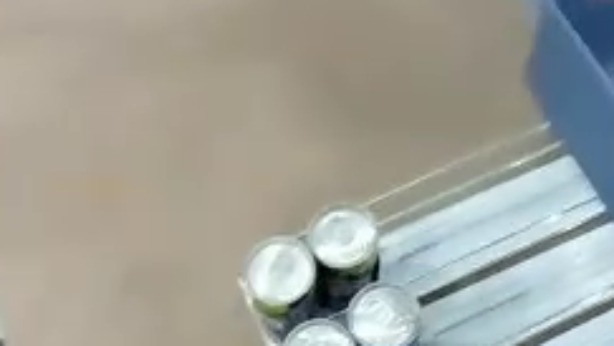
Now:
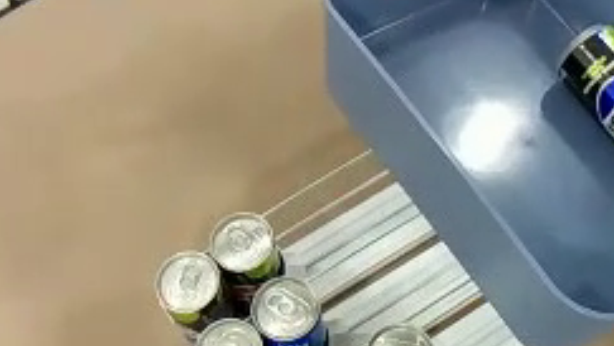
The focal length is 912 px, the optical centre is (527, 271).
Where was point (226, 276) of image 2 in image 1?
[321, 270]
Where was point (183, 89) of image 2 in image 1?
[284, 46]
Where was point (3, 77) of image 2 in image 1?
[89, 3]
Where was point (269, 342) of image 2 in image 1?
out of view
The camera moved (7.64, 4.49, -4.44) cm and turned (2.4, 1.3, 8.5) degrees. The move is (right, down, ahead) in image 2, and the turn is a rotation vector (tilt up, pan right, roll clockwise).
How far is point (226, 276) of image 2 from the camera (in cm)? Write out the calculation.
Match in image 1: (321, 270)
Lens distortion: too large to triangulate
Depth: about 70.6 cm
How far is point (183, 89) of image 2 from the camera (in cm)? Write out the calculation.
Match in image 1: (284, 46)
Lens distortion: too large to triangulate
Depth: about 88.9 cm
